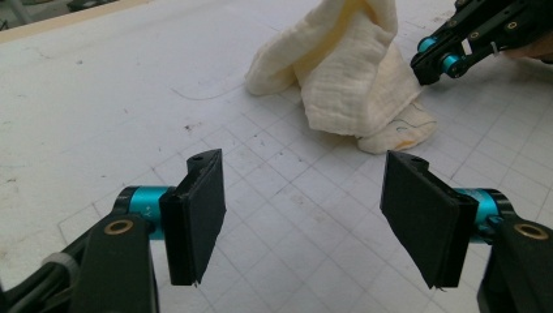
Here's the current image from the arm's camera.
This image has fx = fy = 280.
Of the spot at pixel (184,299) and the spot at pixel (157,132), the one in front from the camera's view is the spot at pixel (184,299).
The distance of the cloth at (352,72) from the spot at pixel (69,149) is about 0.204 m.
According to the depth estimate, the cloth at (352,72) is 0.187 m from the camera.
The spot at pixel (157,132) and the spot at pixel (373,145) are 0.160 m apart.
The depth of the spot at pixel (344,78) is 0.188 m.
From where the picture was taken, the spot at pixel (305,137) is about 0.212 m away.
